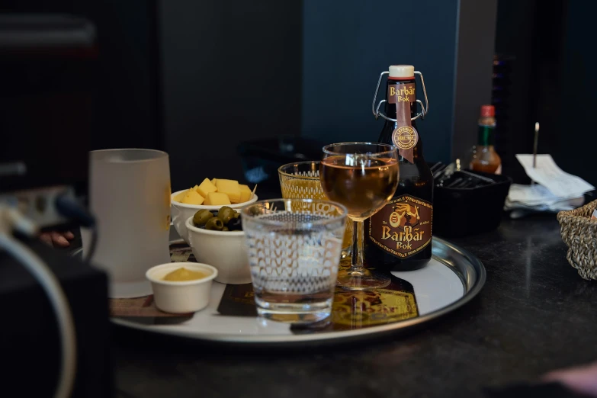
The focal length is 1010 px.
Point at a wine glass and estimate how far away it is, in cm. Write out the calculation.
Location: (359, 196)
Edges: (359, 142), (361, 289)
Apparent size = √((361 − 359)² + (289 − 142)²) = 147 px
Physical size ≈ 14.6 cm
Depth = focal length × physical size / apparent size = 1010 × 14.6 / 147 = 100.3 cm
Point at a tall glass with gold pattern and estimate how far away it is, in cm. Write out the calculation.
Location: (308, 189)
Edges: (287, 164), (351, 245)
Apparent size = √((351 − 287)² + (245 − 164)²) = 103 px
Physical size ≈ 11.1 cm
Depth = focal length × physical size / apparent size = 1010 × 11.1 / 103 = 108.8 cm
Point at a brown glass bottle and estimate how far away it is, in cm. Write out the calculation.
Location: (412, 192)
Edges: (401, 270), (406, 65)
Apparent size = √((406 − 401)² + (270 − 65)²) = 205 px
Physical size ≈ 21.7 cm
Depth = focal length × physical size / apparent size = 1010 × 21.7 / 205 = 106.9 cm
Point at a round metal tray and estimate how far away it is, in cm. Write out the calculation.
Location: (279, 332)
Edges: (114, 322), (483, 280)
Apparent size = √((483 − 114)² + (322 − 280)²) = 371 px
Physical size ≈ 33.8 cm
Depth = focal length × physical size / apparent size = 1010 × 33.8 / 371 = 92.0 cm
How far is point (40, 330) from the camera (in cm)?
74.9
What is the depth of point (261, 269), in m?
0.914
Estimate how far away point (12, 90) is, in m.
0.759
